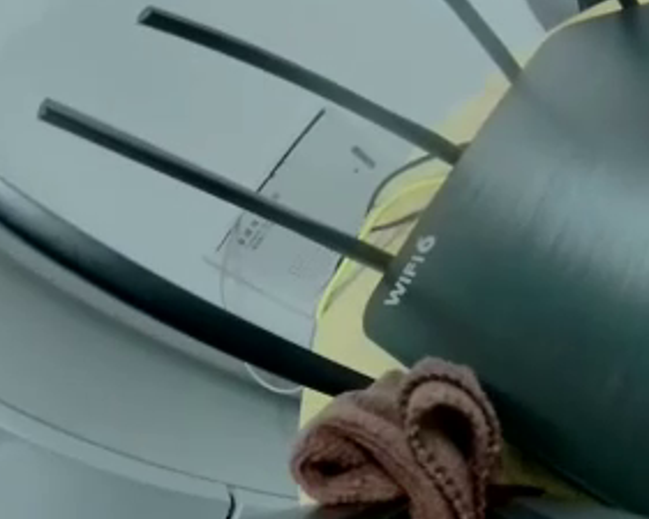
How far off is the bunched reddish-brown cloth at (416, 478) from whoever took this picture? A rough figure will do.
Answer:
8 cm
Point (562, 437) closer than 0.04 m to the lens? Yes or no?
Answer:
no
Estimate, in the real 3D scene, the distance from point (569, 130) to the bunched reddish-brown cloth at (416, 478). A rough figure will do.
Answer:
15 cm
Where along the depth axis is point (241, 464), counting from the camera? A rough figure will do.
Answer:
45 cm
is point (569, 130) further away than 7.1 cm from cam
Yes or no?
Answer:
yes
